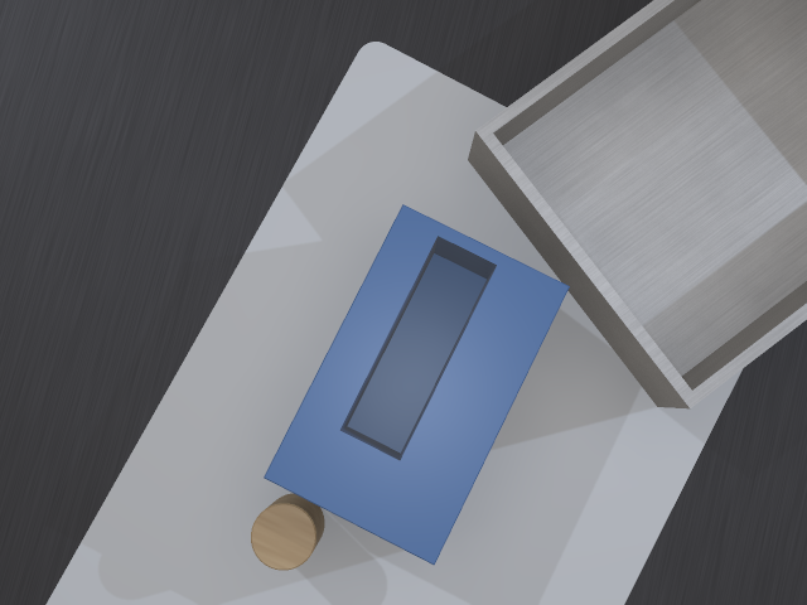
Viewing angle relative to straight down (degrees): 6
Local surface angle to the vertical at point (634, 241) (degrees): 90
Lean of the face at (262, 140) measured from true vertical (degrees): 90
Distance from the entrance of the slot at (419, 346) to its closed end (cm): 5
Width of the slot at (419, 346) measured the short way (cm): 3
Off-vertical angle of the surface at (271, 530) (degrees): 90
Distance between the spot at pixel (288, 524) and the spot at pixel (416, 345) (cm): 10
